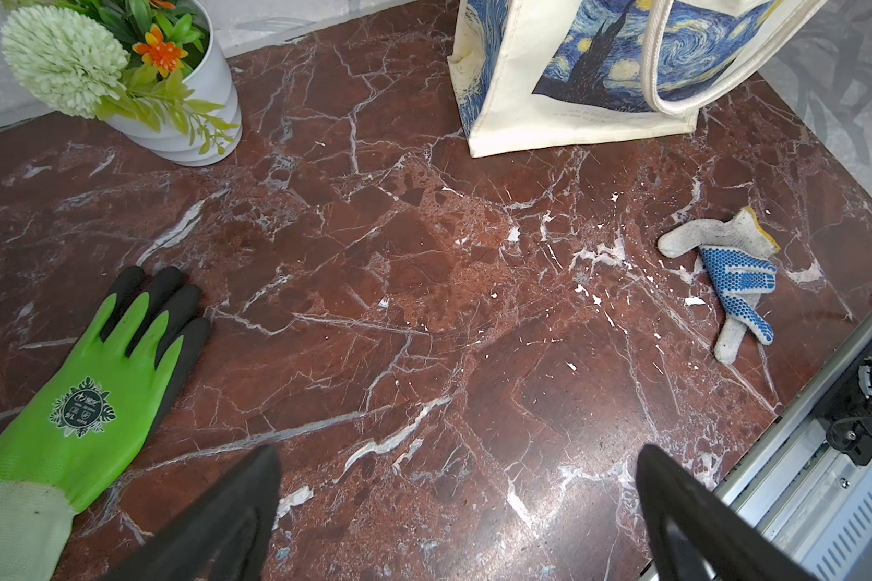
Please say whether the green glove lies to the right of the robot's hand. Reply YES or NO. NO
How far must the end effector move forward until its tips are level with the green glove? 138 mm
